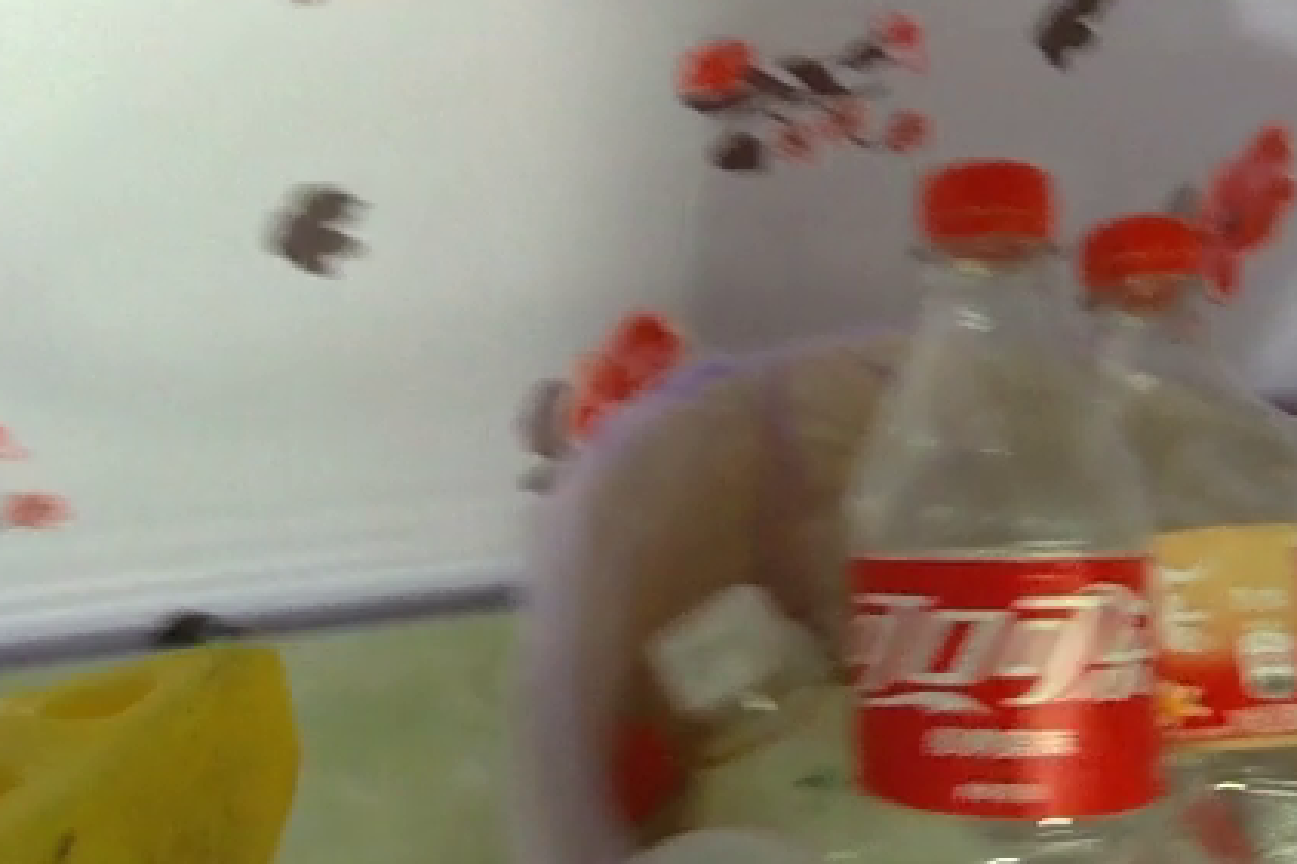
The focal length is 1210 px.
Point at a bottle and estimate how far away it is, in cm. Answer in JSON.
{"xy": [1006, 730], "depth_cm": 22.0}
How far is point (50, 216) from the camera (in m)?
0.440
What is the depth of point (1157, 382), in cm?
31.6
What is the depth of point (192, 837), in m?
0.081
